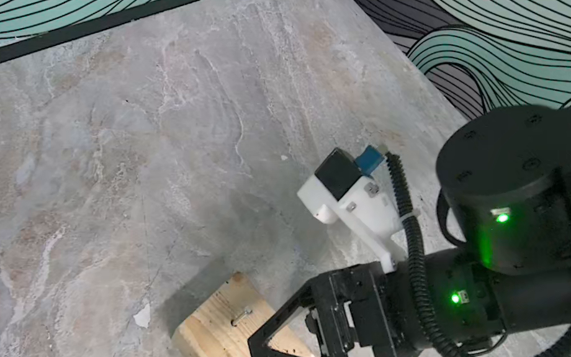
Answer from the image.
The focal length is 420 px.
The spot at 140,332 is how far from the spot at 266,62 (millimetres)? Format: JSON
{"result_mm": 375}

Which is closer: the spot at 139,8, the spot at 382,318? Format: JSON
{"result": "spot at 382,318"}

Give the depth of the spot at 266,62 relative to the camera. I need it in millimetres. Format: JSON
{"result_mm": 588}

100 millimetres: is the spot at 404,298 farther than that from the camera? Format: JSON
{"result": true}

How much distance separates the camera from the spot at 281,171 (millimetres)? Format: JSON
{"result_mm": 505}

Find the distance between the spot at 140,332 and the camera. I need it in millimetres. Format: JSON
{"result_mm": 353}

